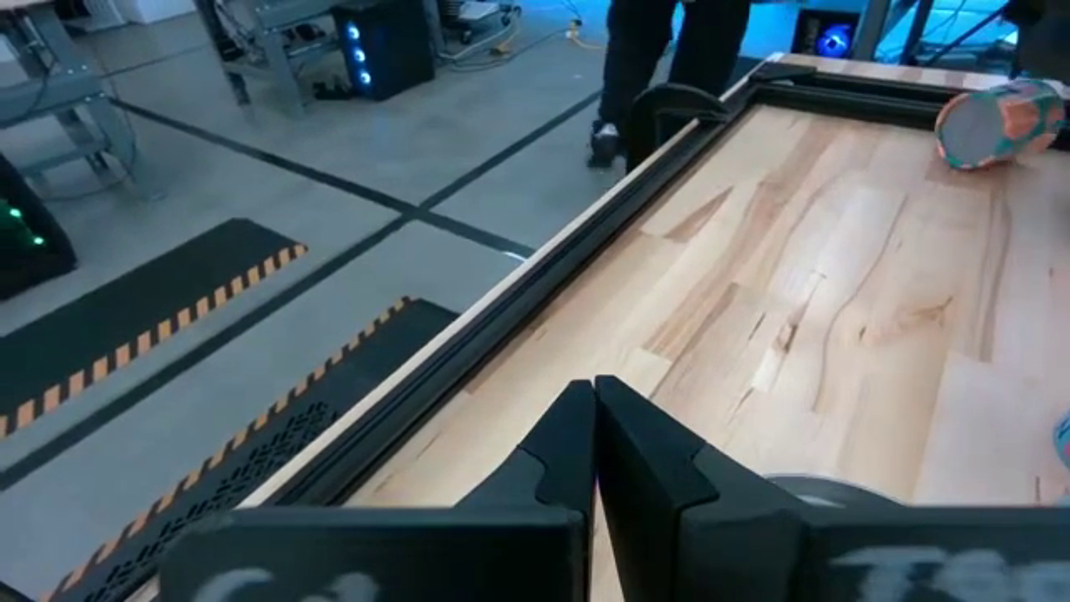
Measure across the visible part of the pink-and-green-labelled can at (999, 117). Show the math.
Actual size: about 6.0 cm
Edges: (992, 89), (1009, 158)
Size in pixels = sqrt((1009 - 992)^2 + (158 - 89)^2) = 71 px
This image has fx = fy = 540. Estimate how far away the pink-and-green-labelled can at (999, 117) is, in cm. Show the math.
Distance = focal length * actual size / size in pixels = 540 * 6.0 / 71 = 45.6 cm
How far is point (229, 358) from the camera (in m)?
1.615
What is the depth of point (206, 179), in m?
2.595
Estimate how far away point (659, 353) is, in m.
0.332
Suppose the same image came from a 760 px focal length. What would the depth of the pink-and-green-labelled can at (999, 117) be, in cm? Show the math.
Distance = focal length * actual size / size in pixels = 760 * 6.0 / 71 = 64.2 cm
